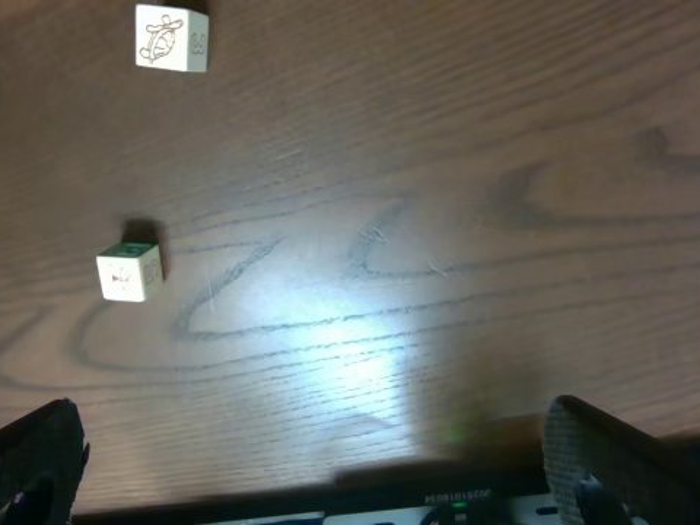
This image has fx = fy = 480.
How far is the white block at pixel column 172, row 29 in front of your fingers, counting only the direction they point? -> Approx. 19.9 cm
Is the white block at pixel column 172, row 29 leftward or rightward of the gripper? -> Left
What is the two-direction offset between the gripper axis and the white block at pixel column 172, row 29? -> Left by 7.0 cm, then up by 7.8 cm
